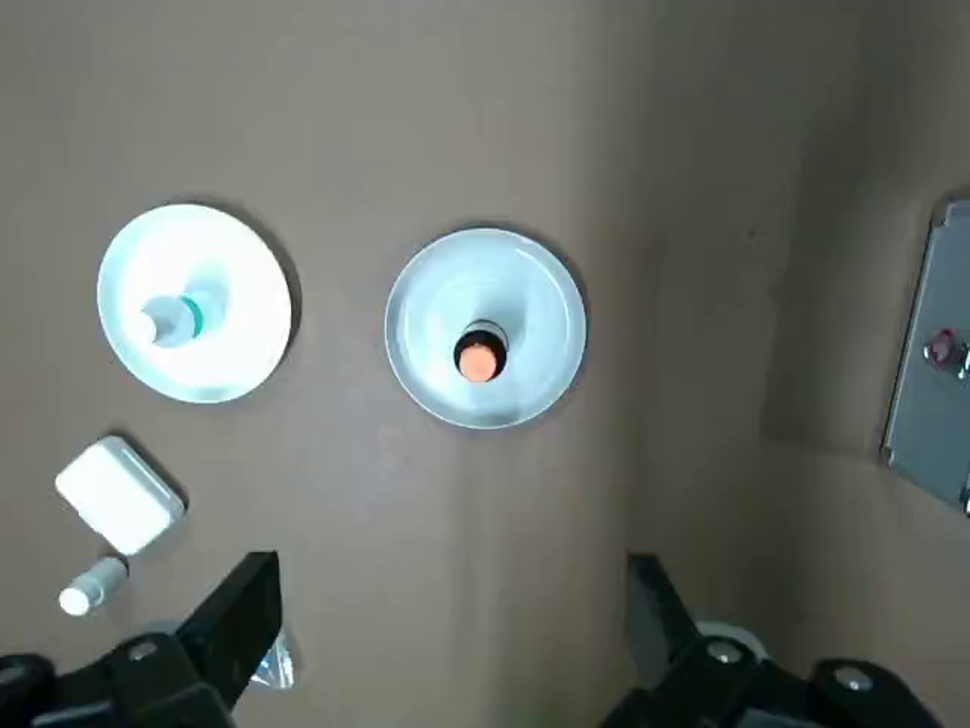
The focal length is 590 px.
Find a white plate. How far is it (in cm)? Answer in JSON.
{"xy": [235, 366], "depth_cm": 56.2}
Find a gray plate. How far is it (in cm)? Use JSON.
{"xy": [420, 381], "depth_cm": 56.0}
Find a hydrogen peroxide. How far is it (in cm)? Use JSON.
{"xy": [172, 322], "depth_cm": 50.4}
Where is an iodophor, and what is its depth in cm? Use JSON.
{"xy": [481, 360], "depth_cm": 45.9}
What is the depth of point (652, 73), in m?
0.50
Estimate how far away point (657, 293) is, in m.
0.54
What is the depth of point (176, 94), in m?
0.52
